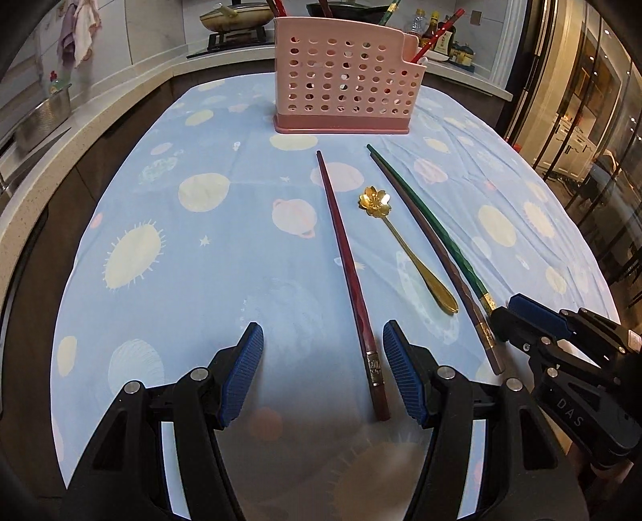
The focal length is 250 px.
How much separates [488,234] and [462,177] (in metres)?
0.088

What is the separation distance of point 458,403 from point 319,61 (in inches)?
11.59

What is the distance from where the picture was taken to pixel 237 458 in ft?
0.301

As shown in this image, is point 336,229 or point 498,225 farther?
point 498,225

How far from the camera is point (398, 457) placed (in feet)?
0.315

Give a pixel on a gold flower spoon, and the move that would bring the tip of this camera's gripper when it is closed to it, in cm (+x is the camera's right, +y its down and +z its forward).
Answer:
(401, 240), offset (6.1, -5.0, 5.1)

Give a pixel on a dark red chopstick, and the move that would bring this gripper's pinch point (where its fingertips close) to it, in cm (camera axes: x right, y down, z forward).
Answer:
(344, 256), offset (1.6, -3.7, 3.6)

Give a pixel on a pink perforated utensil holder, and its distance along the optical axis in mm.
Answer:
[346,74], 215 mm

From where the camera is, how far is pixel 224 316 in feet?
0.454

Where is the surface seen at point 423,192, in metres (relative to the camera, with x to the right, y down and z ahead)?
(0.098, -0.065, 0.218)

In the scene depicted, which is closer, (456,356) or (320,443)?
(320,443)

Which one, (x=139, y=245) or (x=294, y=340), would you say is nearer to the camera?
(x=294, y=340)

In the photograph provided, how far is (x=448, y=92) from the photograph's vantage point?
0.689 meters

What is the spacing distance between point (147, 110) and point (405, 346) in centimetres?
72.3

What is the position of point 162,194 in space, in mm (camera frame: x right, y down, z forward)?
(-152, -63, 195)

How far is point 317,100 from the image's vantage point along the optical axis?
240mm

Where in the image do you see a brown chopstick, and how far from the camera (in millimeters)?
(441, 251), 177 millimeters

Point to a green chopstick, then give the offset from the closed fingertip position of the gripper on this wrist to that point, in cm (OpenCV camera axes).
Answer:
[437,228], offset (9.7, -6.1, 5.9)

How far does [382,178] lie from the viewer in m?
0.226

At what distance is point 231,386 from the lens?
0.075m

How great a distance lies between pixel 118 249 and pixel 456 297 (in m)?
0.271

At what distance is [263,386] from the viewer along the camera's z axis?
11.8cm
